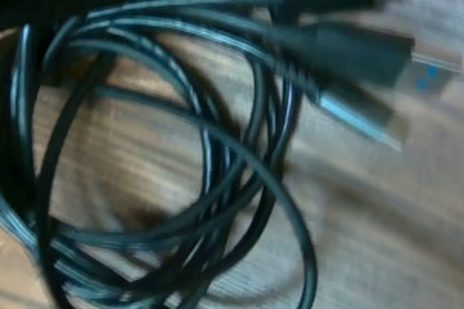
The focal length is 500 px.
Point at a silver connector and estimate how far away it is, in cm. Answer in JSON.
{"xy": [432, 69], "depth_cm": 13.6}
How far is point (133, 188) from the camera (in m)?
0.181
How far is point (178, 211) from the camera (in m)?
0.177
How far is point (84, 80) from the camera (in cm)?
17.1
